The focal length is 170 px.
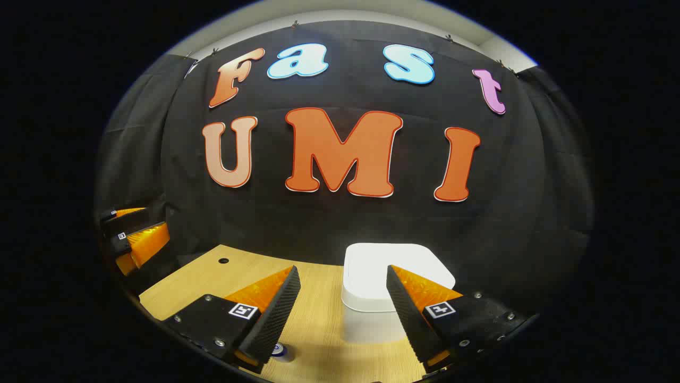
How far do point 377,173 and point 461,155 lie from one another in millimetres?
328

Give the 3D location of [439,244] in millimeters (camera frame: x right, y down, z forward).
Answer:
(409, 229, 604)

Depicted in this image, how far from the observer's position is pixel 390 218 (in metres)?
0.585

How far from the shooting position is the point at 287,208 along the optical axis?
23.57 inches

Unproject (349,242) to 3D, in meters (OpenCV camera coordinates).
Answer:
(0.032, 0.200, 0.628)

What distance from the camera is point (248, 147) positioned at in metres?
0.524

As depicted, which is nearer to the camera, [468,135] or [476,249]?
[468,135]

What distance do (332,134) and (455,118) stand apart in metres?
0.449

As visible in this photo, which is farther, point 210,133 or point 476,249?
point 476,249

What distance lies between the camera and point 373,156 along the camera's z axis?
511mm

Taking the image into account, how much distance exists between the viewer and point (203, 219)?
0.658 m

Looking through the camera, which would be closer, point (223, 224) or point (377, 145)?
point (377, 145)

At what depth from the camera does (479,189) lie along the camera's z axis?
517mm

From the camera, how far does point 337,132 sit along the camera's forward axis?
498mm

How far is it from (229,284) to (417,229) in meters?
0.791

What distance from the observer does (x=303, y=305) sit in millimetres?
414

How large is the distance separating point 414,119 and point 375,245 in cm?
44.9
